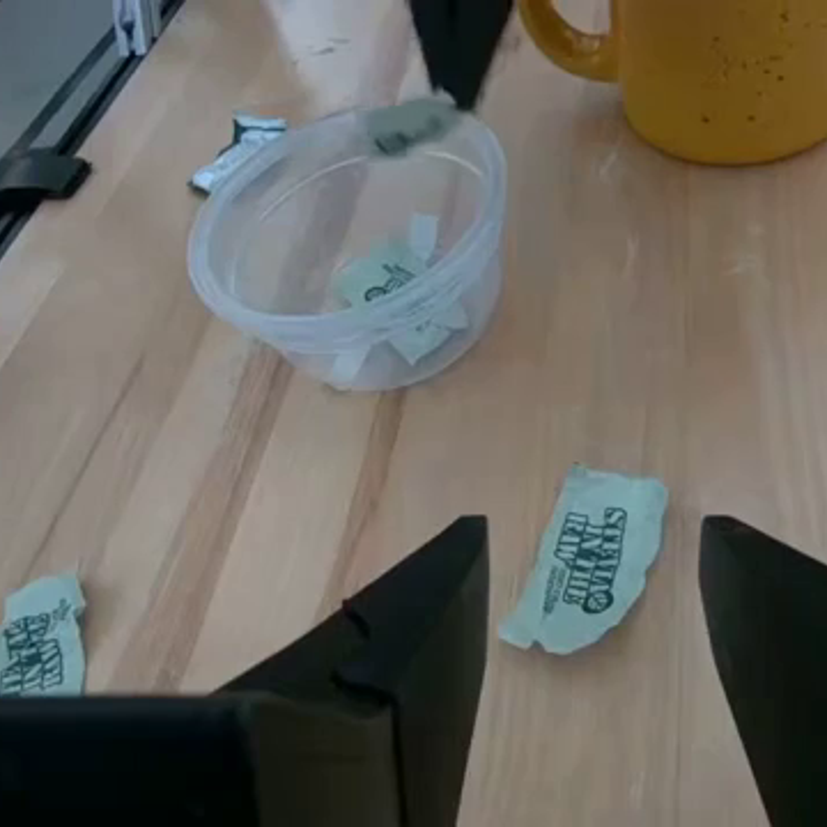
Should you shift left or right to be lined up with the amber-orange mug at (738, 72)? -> right
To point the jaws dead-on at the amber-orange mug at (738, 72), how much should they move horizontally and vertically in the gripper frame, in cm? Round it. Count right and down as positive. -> (6, -8)
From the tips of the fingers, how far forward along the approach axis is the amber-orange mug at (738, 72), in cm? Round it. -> 18
